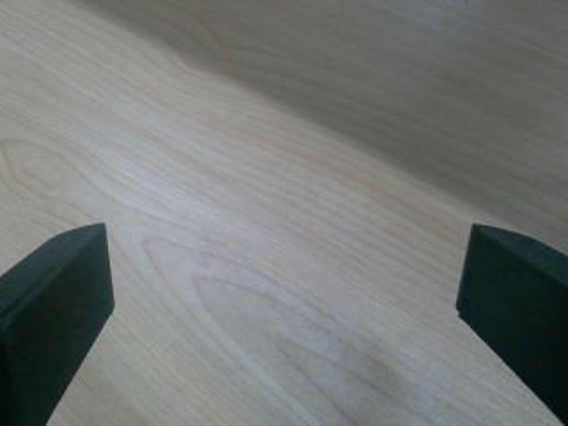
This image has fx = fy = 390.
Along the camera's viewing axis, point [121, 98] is 16 cm out.
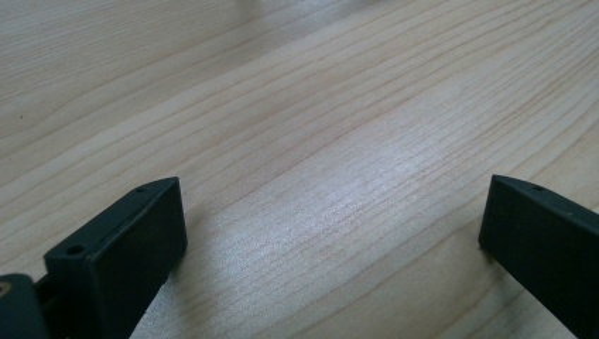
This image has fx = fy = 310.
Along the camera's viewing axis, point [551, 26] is 19 cm out.
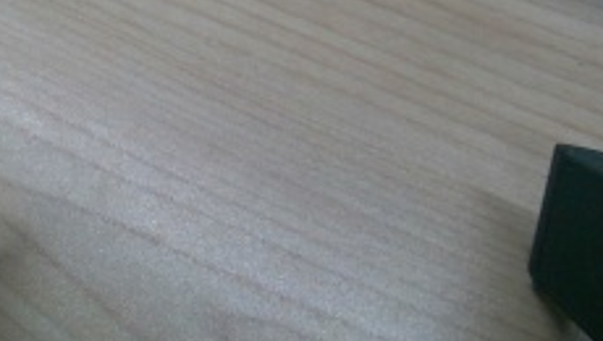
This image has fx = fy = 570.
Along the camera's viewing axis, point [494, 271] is 8 cm out.
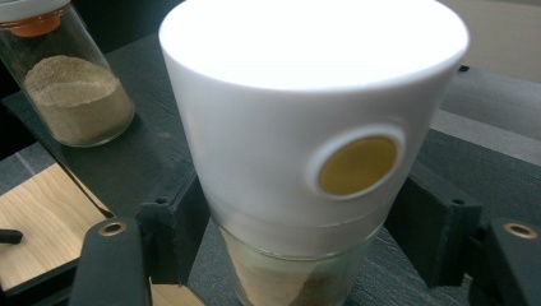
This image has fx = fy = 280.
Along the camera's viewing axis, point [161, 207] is 7 cm out.
